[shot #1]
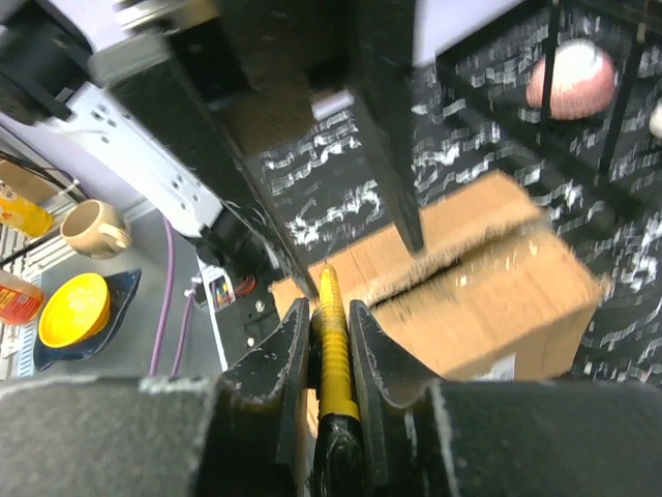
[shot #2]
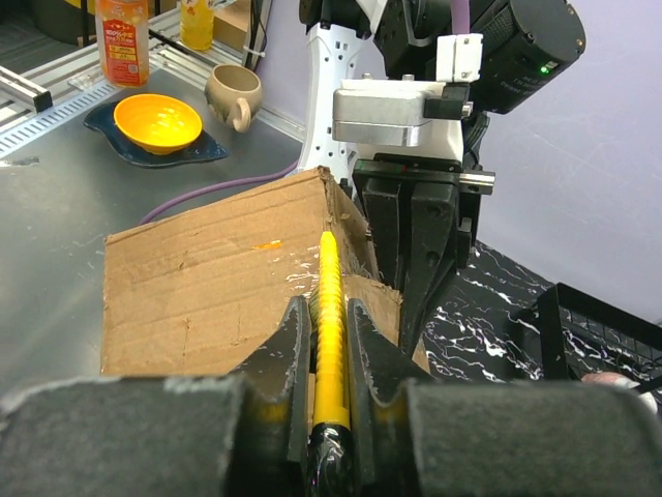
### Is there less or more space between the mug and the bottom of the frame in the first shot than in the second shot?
less

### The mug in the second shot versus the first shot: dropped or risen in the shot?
risen

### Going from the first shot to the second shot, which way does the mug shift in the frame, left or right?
right

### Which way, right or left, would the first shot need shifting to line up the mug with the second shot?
right

